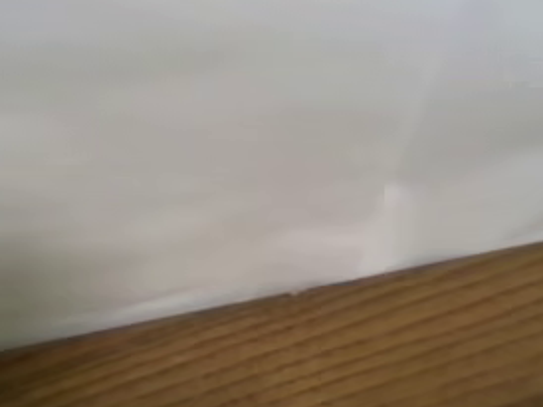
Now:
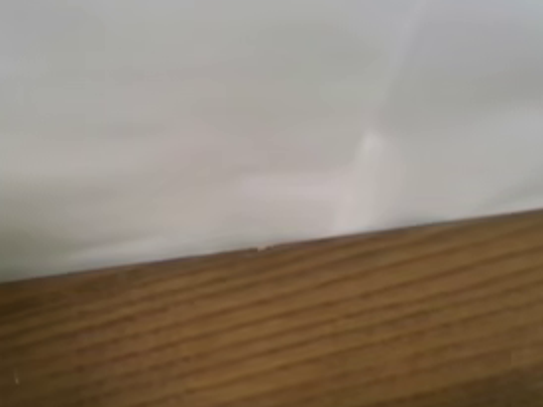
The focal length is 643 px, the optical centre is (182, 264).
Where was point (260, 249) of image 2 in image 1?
[295, 293]
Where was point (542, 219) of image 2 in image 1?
out of view
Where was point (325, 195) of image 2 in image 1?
[352, 243]
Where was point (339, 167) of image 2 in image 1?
[363, 218]
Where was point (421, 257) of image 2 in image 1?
[443, 292]
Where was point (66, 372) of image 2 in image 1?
out of view
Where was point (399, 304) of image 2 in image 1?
[425, 338]
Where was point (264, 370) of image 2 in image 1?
out of view
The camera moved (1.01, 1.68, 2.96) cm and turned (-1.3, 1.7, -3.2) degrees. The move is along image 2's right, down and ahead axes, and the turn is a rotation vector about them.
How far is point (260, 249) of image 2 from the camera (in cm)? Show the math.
Match in image 1: (295, 293)
Lens distortion: small
With the camera's turn undone = (295, 293) rotated by (1.3, -1.7, 3.2) degrees = (274, 284)
Shift in y = 284 - 249 = 35 px
Pixels from centre = 284 - 264 = 20 px
Depth = (focal length × move down - pixels from centre × move ahead) / shift = (643 × 1.68 - 20 × 2.96) / 35 = (1080.24 - 59.2) / 35 = 1021.04 / 35 = 29.2 cm
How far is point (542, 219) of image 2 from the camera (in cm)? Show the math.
Match in image 1: out of view, so can't triangulate
Estimated depth ≈ 30.7 cm
